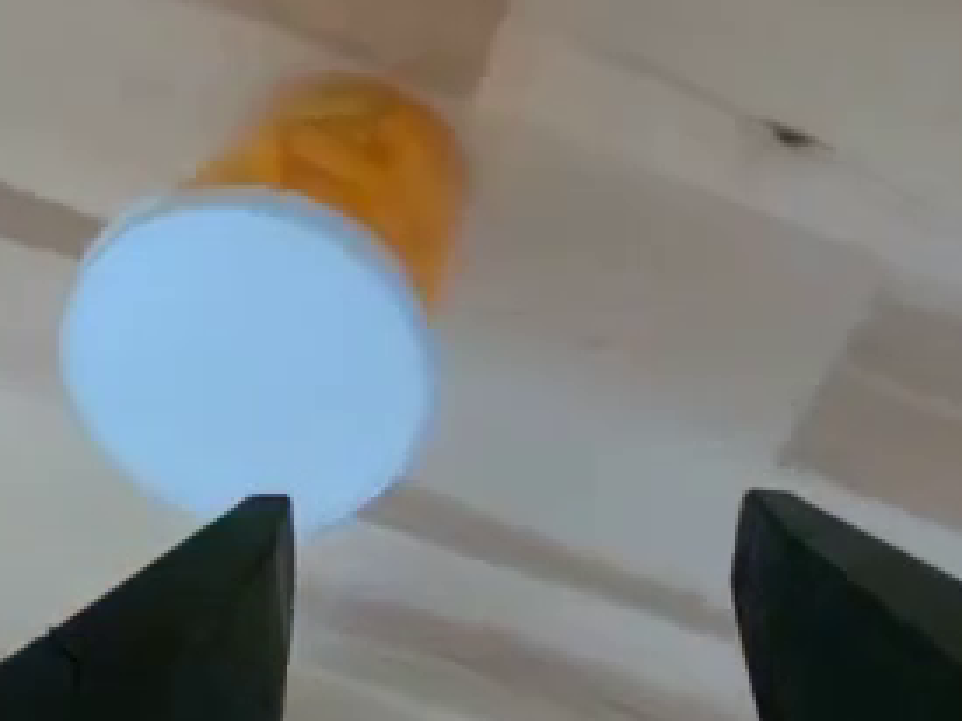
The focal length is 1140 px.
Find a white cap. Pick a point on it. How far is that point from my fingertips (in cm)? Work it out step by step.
Where the fingertips would meet: pixel (519, 544), depth ≈ 10.9 cm
White cap: pixel (246, 327), depth ≈ 13.5 cm
Ahead = object depth − fingertip depth = 13.5 − 10.9 = 2.6 cm
Right of the fingertips ≈ -3.0 cm
Down from the fingertips ≈ -2.1 cm
Total distance = √(ahead² + right² + down²) = √(2.6² + (-3.0)² + (-2.1)²) = 4.5 cm
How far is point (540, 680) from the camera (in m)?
0.244
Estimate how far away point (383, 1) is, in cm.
18.0
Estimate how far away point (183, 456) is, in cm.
14.5
